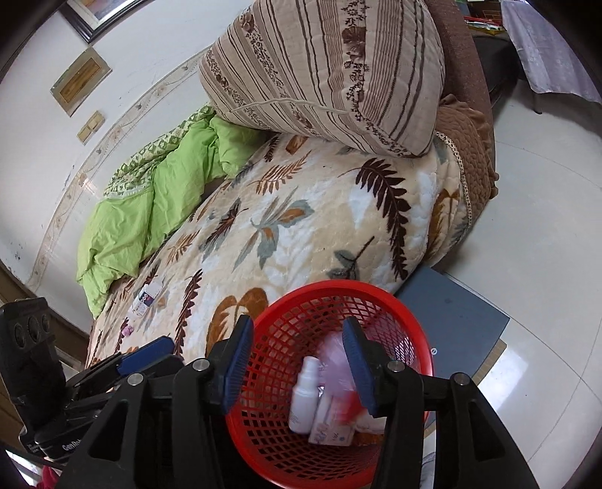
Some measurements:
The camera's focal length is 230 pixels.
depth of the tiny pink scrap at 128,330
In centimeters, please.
50.4 cm

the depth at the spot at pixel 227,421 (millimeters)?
189 mm

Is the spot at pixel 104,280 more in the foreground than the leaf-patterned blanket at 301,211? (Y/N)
N

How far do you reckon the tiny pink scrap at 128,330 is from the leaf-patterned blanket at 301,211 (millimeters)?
576 mm

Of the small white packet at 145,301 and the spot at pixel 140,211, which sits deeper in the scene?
the spot at pixel 140,211

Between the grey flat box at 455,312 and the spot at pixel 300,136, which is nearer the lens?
the grey flat box at 455,312

